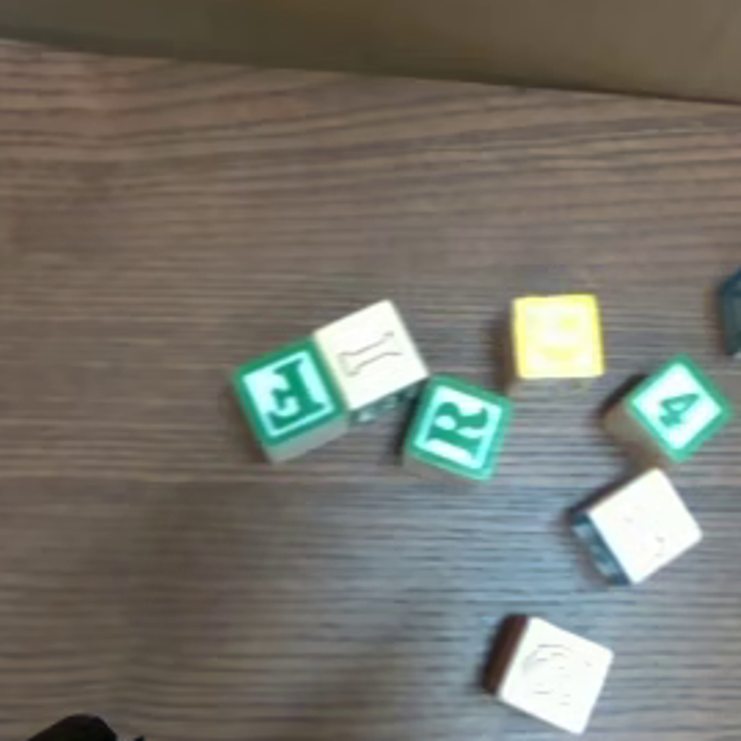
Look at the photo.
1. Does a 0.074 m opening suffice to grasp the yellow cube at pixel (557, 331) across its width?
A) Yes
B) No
A) Yes
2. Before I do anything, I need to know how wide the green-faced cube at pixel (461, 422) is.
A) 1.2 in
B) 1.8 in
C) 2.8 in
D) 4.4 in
A) 1.2 in
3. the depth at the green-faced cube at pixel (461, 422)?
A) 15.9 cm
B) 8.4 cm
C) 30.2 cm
C) 30.2 cm
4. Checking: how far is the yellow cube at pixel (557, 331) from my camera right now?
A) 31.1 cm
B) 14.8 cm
A) 31.1 cm
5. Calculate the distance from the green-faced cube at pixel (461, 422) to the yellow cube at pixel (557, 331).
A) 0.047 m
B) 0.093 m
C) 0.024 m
A) 0.047 m
